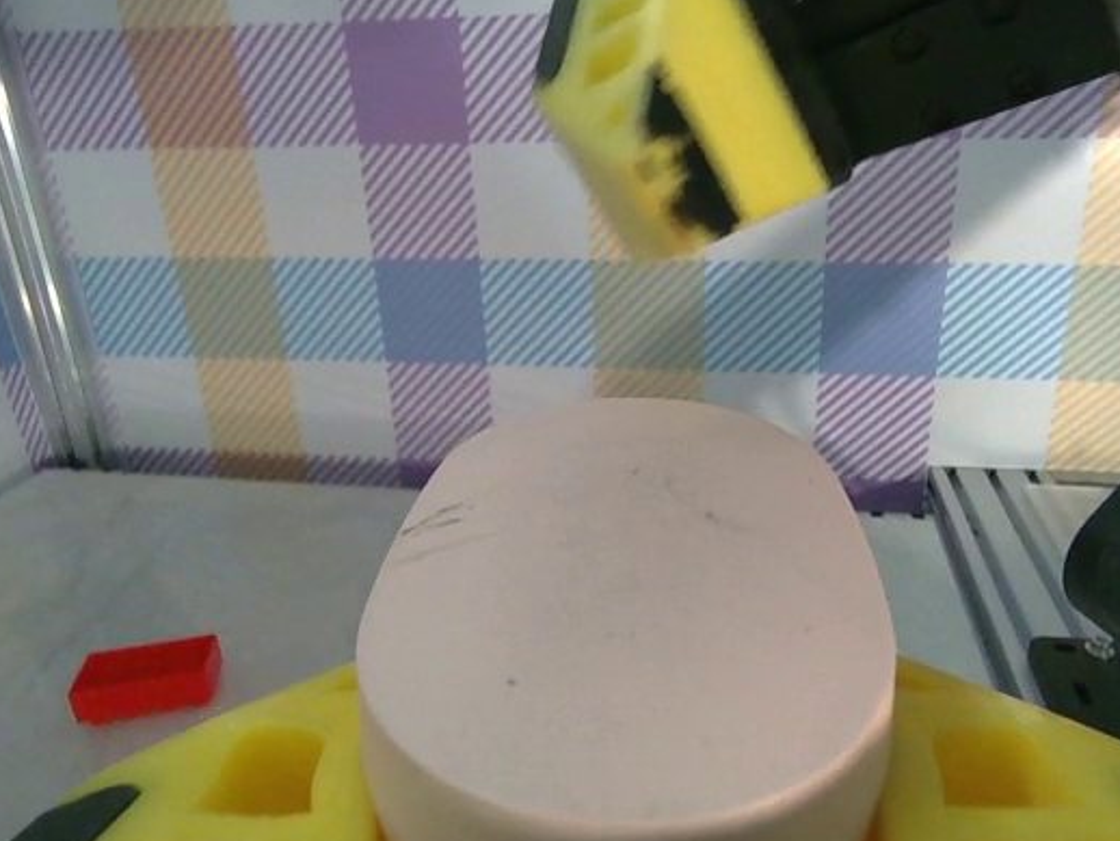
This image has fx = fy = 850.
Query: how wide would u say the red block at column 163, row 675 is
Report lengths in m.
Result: 0.036
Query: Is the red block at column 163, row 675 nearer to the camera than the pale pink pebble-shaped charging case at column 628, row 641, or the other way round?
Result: pale pink pebble-shaped charging case
